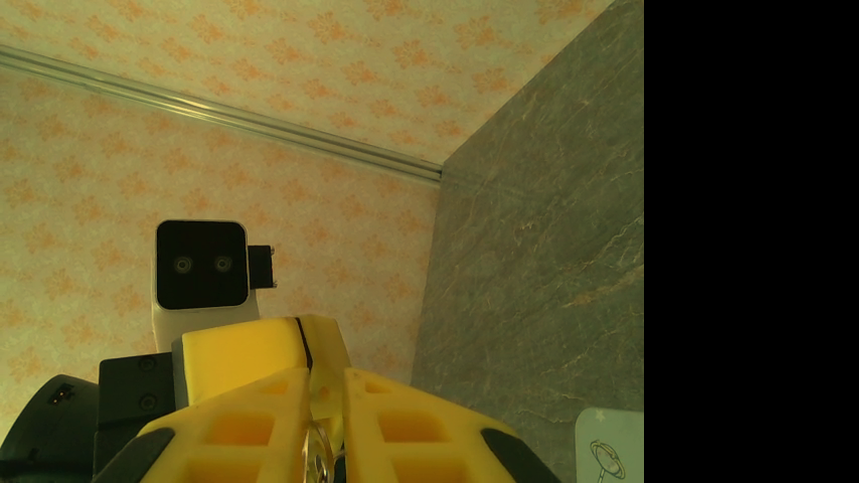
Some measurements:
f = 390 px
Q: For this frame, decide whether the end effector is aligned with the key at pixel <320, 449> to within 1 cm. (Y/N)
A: N
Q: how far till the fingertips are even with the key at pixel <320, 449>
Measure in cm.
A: 0.6 cm
